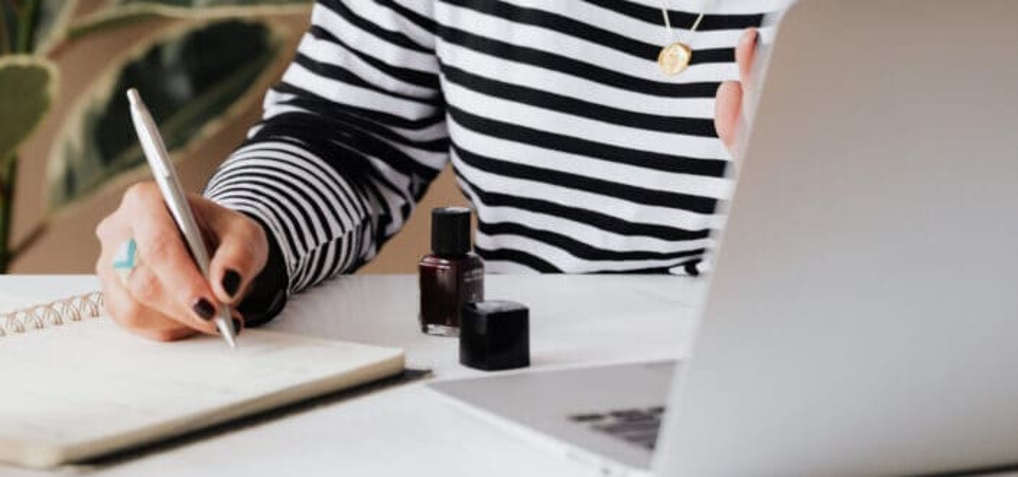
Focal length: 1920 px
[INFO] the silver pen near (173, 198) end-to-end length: 5 inches
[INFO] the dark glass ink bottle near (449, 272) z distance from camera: 38 inches
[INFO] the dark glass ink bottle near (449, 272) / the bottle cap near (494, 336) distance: 3 inches
